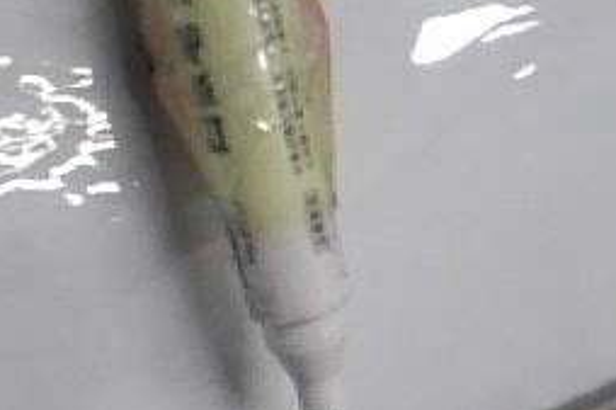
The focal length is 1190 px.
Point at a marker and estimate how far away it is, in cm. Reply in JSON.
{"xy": [234, 25], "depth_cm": 16.3}
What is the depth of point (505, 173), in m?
0.22
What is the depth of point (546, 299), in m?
0.23
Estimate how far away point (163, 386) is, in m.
0.19
